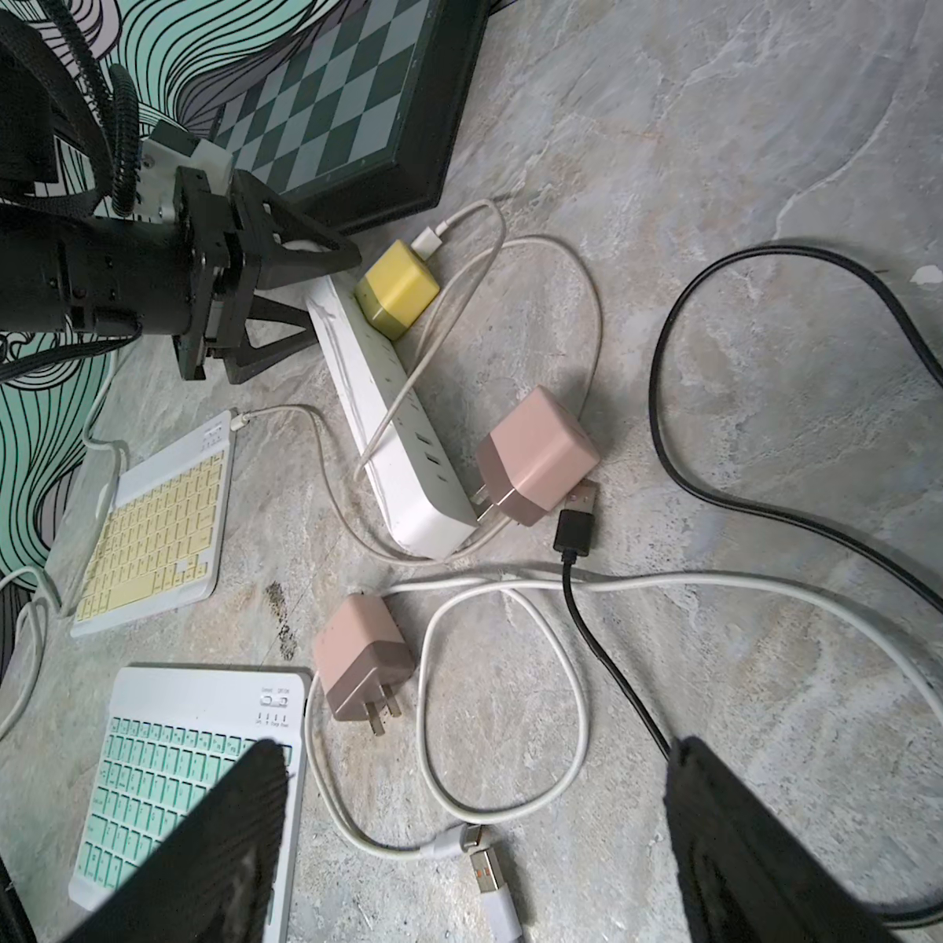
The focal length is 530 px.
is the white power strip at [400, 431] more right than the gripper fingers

no

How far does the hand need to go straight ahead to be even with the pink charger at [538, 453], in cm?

14.0 cm

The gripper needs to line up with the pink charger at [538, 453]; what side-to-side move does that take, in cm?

3.0 cm to the right

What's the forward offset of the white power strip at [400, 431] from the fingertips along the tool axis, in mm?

179 mm

